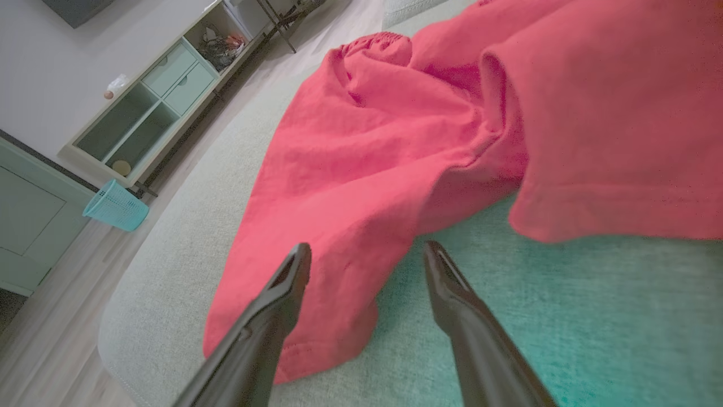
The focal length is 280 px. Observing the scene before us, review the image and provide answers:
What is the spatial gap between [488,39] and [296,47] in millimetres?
2339

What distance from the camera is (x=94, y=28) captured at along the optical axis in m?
1.710

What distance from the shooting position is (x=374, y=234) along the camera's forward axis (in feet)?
0.358

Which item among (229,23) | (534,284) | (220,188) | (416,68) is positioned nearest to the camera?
(534,284)

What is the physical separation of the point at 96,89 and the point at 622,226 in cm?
263.4

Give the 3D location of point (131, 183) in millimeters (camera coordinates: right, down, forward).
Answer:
(-1390, -259, 1648)

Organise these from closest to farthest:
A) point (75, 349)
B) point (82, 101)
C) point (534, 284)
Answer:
point (534, 284) → point (75, 349) → point (82, 101)

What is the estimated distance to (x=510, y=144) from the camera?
99mm

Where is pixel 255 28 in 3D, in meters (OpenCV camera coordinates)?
(-0.885, -1.637, 2.262)

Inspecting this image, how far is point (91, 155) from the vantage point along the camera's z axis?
156.8cm

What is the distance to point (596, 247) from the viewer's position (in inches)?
3.81

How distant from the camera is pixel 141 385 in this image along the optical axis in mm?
233

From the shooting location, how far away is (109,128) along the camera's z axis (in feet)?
5.333

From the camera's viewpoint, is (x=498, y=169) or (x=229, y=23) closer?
(x=498, y=169)

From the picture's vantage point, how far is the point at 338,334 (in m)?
0.120

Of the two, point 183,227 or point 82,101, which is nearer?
point 183,227

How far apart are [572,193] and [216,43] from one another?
9.481 ft

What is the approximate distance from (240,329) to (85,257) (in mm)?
2627

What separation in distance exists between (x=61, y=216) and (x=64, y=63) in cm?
128.4

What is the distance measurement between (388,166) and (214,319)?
129 mm

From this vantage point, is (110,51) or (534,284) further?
(110,51)

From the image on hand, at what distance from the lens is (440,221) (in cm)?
12.4

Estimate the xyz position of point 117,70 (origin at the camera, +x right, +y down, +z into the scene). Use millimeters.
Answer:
(-1676, -1065, 1829)
